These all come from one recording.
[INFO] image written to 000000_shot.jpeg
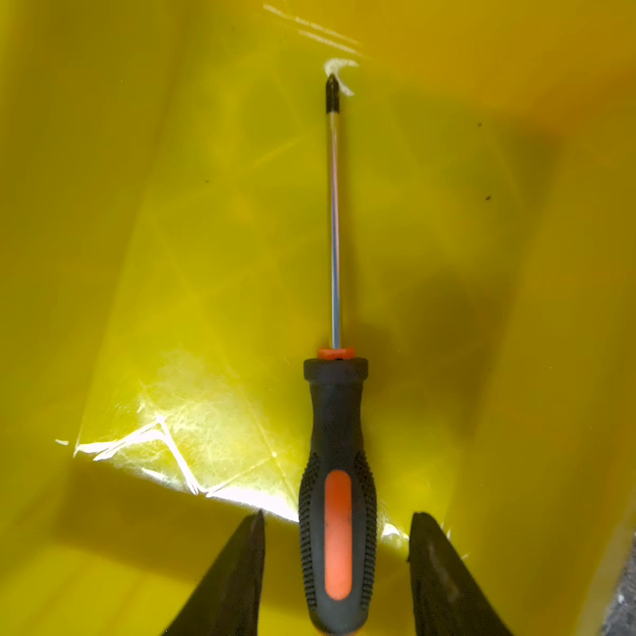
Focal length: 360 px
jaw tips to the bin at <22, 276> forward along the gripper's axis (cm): 3
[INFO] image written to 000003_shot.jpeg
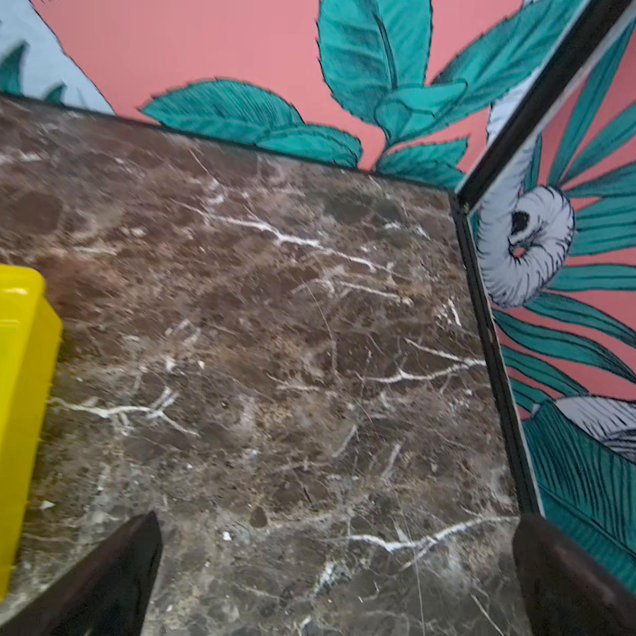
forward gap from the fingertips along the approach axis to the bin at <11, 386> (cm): 15
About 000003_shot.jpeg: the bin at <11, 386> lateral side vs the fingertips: left
